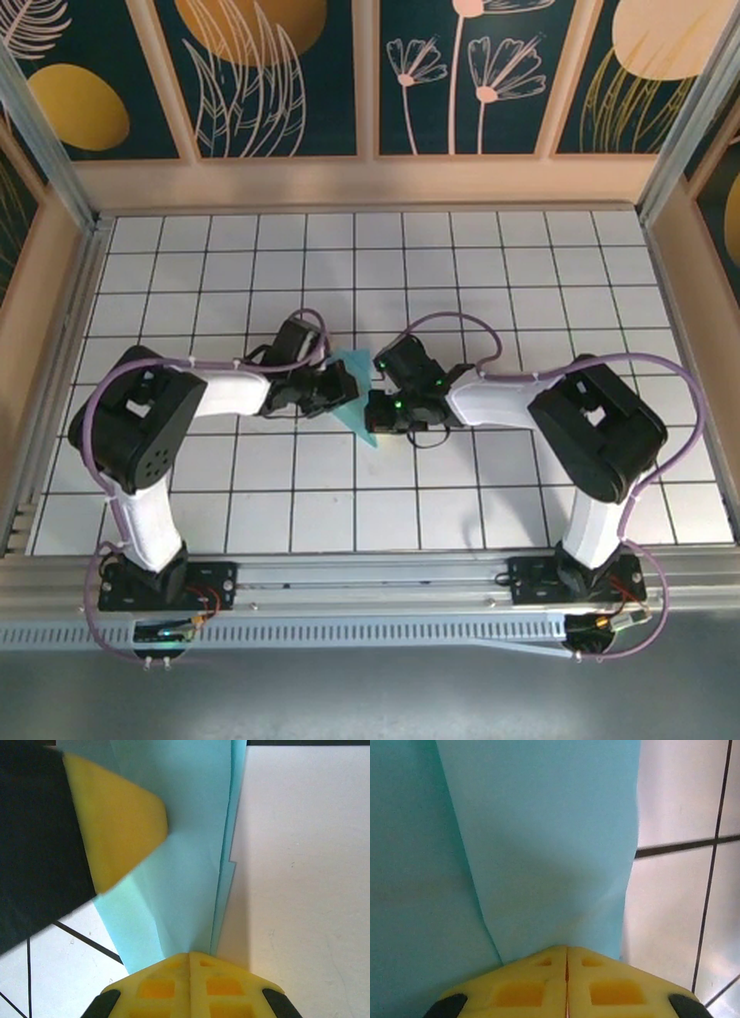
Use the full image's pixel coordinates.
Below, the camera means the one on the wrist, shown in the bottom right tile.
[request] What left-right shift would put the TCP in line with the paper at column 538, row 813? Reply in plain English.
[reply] Close to 7 millimetres to the left.
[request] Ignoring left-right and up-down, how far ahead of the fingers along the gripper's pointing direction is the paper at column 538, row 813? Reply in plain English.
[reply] The paper at column 538, row 813: 7 millimetres.
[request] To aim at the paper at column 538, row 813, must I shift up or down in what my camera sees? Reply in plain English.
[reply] In the picture, up.
